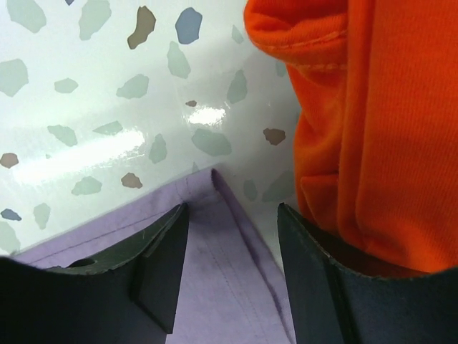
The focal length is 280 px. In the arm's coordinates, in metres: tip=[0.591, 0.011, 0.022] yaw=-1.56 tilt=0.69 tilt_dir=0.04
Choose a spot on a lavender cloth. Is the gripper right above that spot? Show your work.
Lavender cloth: at (232, 300)
Where the gripper would land: (232, 208)
Offset right in the picture ≈ 0.000 m
Offset up in the picture ≈ -0.058 m
Picture right, in the arm's axes = (cos(yaw), sin(yaw)) = (cos(-1.56), sin(-1.56)) = (0.011, -1.000)
Picture up, in the arm's axes = (-sin(yaw), cos(yaw)) = (1.000, 0.011)
Move = offset right × picture right + offset up × picture up = 0.000 × (0.011, -1.000) + (-0.058) × (1.000, 0.011) = (-0.058, -0.001) m
New position = tip + move = (0.591, 0.011) + (-0.058, -0.001) = (0.533, 0.010) m
Distance to move = √((-0.058)² + (-0.001)²) = 0.058 m
Lined up (within 0.02 m)? 0.058 ≥ 0.02, so no
